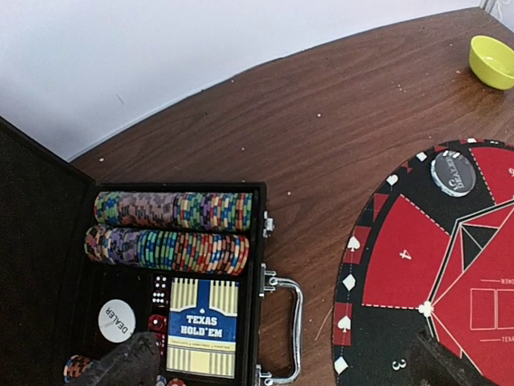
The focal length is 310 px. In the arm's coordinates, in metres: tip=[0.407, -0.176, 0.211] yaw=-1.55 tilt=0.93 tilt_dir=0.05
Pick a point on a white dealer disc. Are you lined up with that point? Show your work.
White dealer disc: pixel (117, 320)
Going straight down, the gripper lands at: (292, 352)
Offset right in the picture ≈ -0.185 m
Offset up in the picture ≈ 0.020 m
Picture right, in the arm's axes = (cos(yaw), sin(yaw)) = (cos(-1.55), sin(-1.55)) = (0.021, -1.000)
Picture up, in the arm's axes = (-sin(yaw), cos(yaw)) = (1.000, 0.021)
Move = offset right × picture right + offset up × picture up = -0.185 × (0.021, -1.000) + 0.020 × (1.000, 0.021) = (0.016, 0.185) m
New position = tip + move = (0.407, -0.176) + (0.016, 0.185) = (0.423, 0.009) m
Length of the move = √(0.016² + 0.185²) = 0.186 m
Lined up (within 0.02 m)? 0.186 ≥ 0.02, so no
